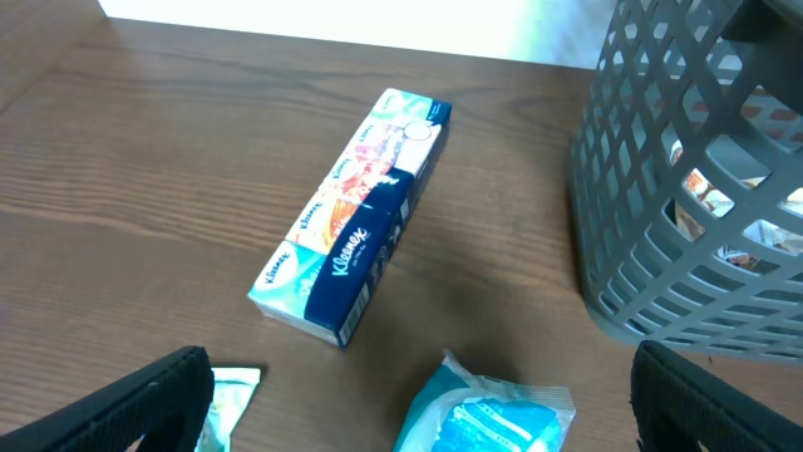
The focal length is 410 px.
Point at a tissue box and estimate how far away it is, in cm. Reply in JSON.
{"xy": [316, 283], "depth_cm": 30.4}
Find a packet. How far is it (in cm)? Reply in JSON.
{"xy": [474, 413], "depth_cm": 24.3}
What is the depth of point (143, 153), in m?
0.449
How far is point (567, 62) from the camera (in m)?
0.548
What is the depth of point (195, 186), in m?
0.424
